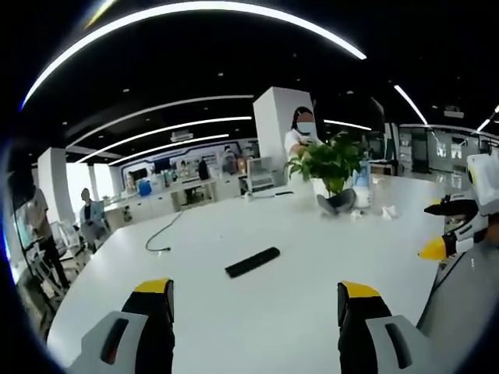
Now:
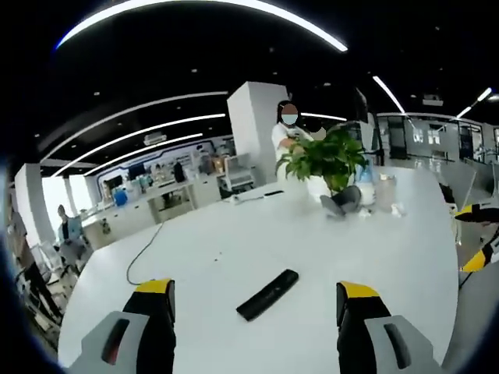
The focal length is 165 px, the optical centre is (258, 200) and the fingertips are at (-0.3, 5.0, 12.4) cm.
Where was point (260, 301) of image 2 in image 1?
[246, 265]
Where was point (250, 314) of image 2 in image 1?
[235, 272]
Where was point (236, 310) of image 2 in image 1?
[225, 269]
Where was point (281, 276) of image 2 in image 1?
[267, 251]
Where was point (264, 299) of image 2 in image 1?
[249, 264]
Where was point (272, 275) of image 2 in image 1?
[261, 250]
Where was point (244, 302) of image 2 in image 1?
[232, 265]
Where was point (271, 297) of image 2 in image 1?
[256, 263]
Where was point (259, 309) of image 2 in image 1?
[242, 270]
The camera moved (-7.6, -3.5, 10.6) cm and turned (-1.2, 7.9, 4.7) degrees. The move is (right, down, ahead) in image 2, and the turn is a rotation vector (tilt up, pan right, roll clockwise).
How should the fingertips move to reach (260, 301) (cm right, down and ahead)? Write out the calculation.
Match in image 1: (246, 265)
Lens distortion: too large to triangulate
Depth ≈ 27.3 cm
Right of the camera ≈ 0.4 cm
Down from the camera ≈ 19.4 cm
From the fingertips = (right, down, depth) − fingertips = (0.4, 19.4, 27.3) − (-0.3, 5.0, 12.4) = (0.7, 14.4, 14.9) cm
Between the fingers? no
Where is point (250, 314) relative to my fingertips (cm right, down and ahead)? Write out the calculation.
Match in image 1: (235, 272)
Lens distortion: too large to triangulate
Depth ≈ 24.8 cm
Right of the camera ≈ -1.4 cm
Down from the camera ≈ 20.8 cm
From the fingertips = (right, down, depth) − fingertips = (-1.4, 20.8, 24.8) − (-0.3, 5.0, 12.4) = (-1.1, 15.8, 12.4) cm
Between the fingers? no
